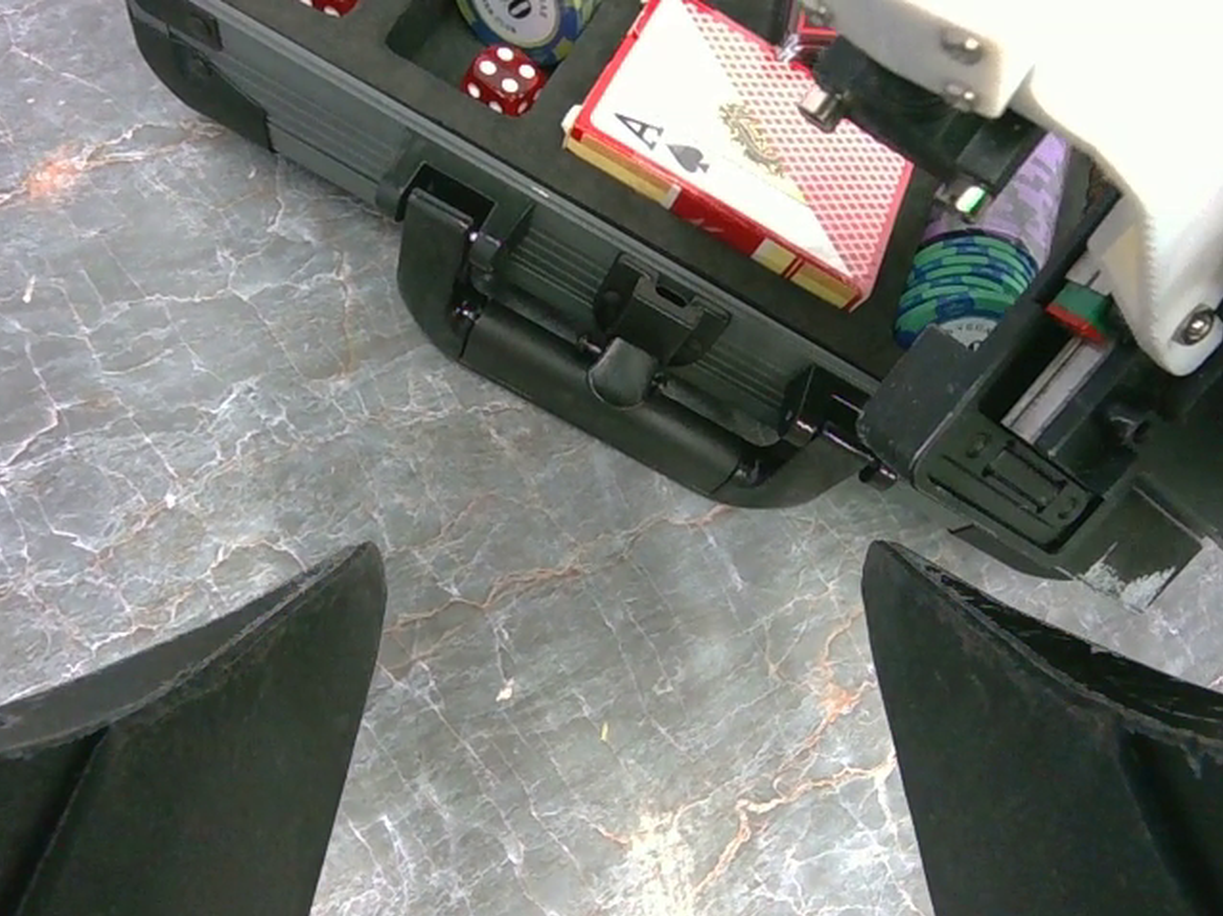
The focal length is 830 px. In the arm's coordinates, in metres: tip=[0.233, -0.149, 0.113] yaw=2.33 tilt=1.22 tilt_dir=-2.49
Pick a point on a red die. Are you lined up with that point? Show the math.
Red die: pixel (505, 81)
Spot straight below the gripper: (526, 635)
Error right in the image ≈ -0.022 m
Error up in the image ≈ 0.139 m
Image right, in the arm's axes = (cos(yaw), sin(yaw)) = (cos(2.33), sin(2.33)) = (-0.688, 0.725)
Image up, in the arm's axes = (-sin(yaw), cos(yaw)) = (-0.725, -0.688)
Move = error right × image right + error up × image up = -0.022 × (-0.688, 0.725) + 0.139 × (-0.725, -0.688) = (-0.086, -0.112) m
Target = tip + move = (0.233, -0.149) + (-0.086, -0.112) = (0.147, -0.261) m
Distance to move = √((-0.086)² + (-0.112)²) = 0.141 m
Lined up (within 0.02 m)? 0.141 ≥ 0.02, so no
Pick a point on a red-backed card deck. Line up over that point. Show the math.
Red-backed card deck: pixel (691, 125)
Spot straight below the gripper: (526, 635)
Error right in the image ≈ 0.026 m
Error up in the image ≈ 0.126 m
Image right, in the arm's axes = (cos(yaw), sin(yaw)) = (cos(2.33), sin(2.33)) = (-0.688, 0.725)
Image up, in the arm's axes = (-sin(yaw), cos(yaw)) = (-0.725, -0.688)
Move = error right × image right + error up × image up = 0.026 × (-0.688, 0.725) + 0.126 × (-0.725, -0.688) = (-0.109, -0.068) m
Target = tip + move = (0.233, -0.149) + (-0.109, -0.068) = (0.124, -0.217) m
Distance to move = √((-0.109)² + (-0.068)²) = 0.128 m
Lined up to begin with (within 0.02 m)? 0.128 ≥ 0.02, so no
